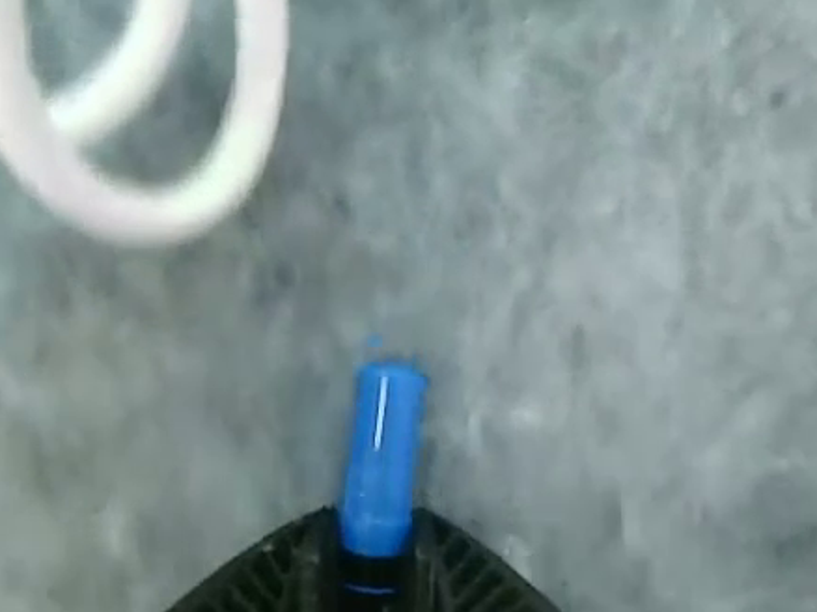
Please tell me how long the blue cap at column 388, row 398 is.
Roughly 27 mm.
